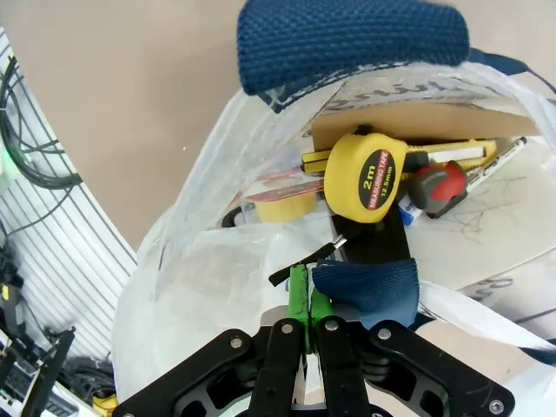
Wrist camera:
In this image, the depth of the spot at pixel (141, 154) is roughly 27.5 centimetres.
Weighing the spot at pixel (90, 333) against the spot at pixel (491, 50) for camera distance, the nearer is the spot at pixel (491, 50).
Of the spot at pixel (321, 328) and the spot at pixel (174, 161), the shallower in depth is the spot at pixel (321, 328).
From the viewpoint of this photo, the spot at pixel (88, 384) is 63.1 centimetres away.
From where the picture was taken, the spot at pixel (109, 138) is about 26.5 centimetres away.
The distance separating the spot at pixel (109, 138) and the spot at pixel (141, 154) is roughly 3.6 centimetres.
